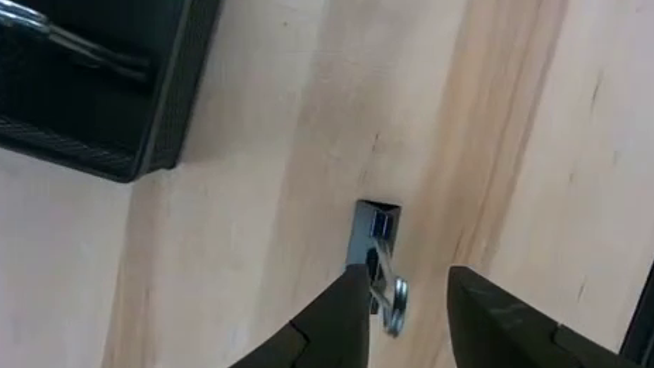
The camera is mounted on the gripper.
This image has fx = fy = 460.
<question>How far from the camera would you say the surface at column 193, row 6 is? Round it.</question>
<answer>Around 5 inches.</answer>
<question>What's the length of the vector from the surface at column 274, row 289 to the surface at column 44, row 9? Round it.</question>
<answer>Around 4 inches, point to point.</answer>
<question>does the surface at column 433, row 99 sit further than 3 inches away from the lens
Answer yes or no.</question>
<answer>yes</answer>
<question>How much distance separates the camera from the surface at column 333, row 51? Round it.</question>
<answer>Depth: 6 inches.</answer>
